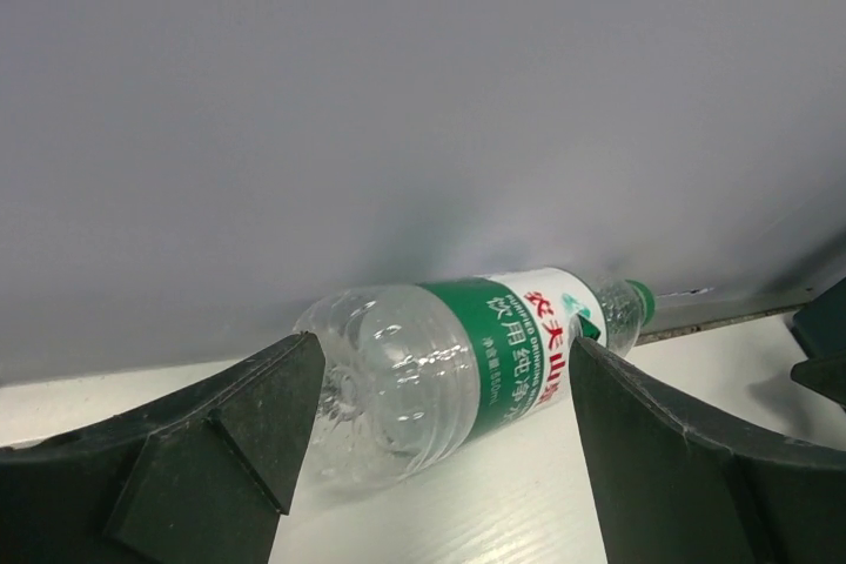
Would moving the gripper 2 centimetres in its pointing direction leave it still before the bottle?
No

